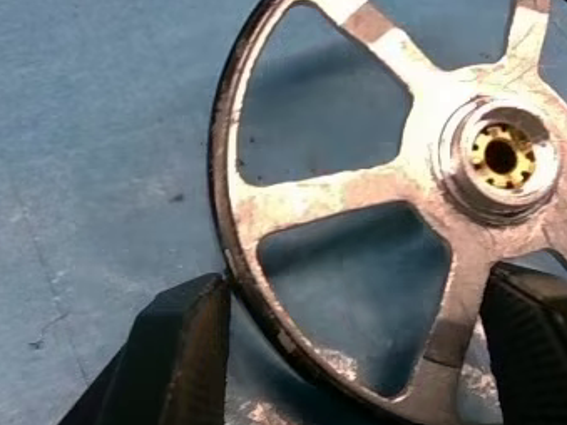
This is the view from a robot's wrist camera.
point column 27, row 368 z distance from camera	10 centimetres
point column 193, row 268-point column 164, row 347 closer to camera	Point column 164, row 347
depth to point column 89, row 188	11 centimetres
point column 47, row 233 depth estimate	11 centimetres
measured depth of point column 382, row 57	11 centimetres
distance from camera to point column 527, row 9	11 centimetres
